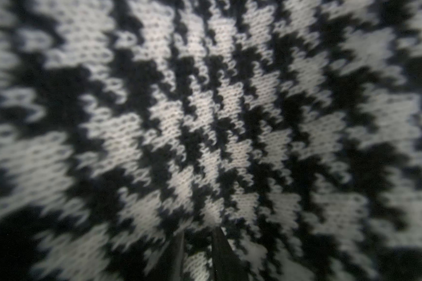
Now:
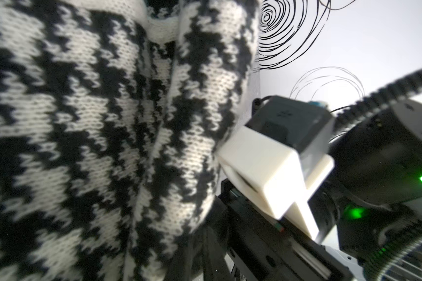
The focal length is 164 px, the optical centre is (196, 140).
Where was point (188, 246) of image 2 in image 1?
moved
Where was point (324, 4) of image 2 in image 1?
out of view
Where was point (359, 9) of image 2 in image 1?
out of view
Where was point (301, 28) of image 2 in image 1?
out of view
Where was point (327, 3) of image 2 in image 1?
out of view
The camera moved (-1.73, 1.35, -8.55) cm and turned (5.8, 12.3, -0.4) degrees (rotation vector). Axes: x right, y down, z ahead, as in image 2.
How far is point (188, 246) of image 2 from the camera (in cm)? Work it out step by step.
In image 1: it moved, so can't triangulate
Depth ≈ 7.5 cm
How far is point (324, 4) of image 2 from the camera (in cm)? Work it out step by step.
In image 1: out of view, so can't triangulate
Depth ≈ 46.3 cm
